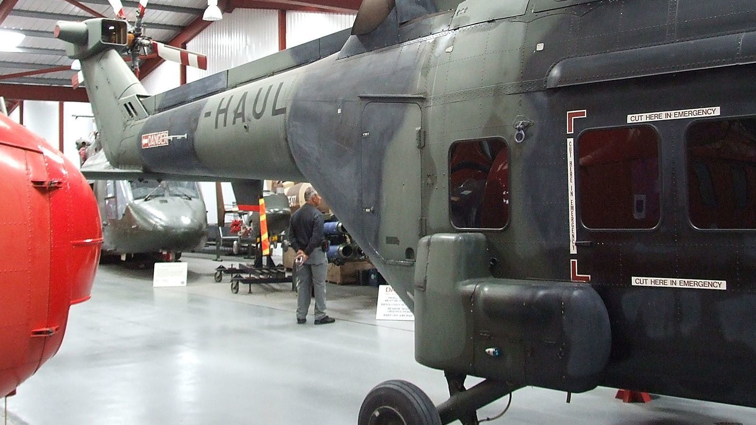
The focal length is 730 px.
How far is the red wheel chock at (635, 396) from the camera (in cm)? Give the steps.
Edge pixels: (615, 396), (651, 399)
Actual span: about 27.3 cm
Apparent span = sqrt((651 - 615)^2 + (399 - 396)^2) = 36 px
Depth = focal length * actual span / apparent span = 730 * 27.3 / 36 = 553.6 cm
